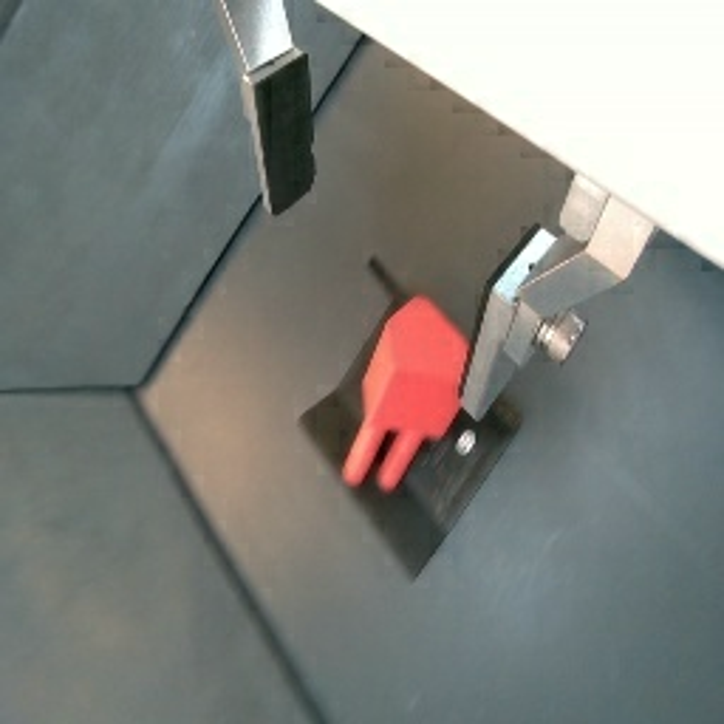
Estimate the distance from the camera to the fixture at (428, 504). Tell me briefly.
Maybe 32.2 cm.

Distance from point (456, 137) to the fixture at (428, 504)? Tell me briefly.
roughly 22.0 cm

Distance of point (120, 442) from the lens? Tell me briefly.
40.4 cm or so.

How much distance lies between point (261, 671) and point (521, 451), point to point? Tell me briefly.
Roughly 23.1 cm in a straight line.

